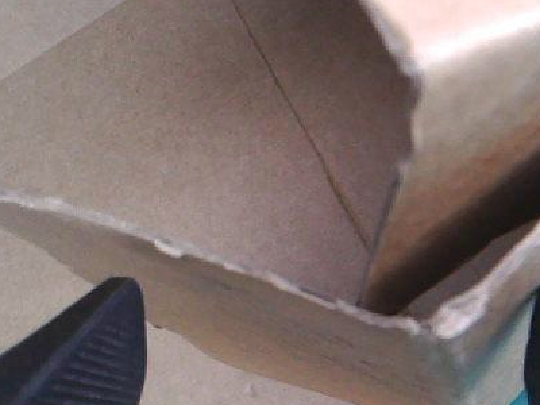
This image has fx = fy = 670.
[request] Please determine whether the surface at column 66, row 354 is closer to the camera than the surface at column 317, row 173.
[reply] yes
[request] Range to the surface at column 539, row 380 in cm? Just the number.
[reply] 11.4
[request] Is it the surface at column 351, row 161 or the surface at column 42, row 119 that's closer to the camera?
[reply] surface at column 351, row 161
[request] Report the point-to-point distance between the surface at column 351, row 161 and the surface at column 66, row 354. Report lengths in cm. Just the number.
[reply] 22.3
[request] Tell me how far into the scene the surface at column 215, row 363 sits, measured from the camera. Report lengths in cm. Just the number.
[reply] 30.4
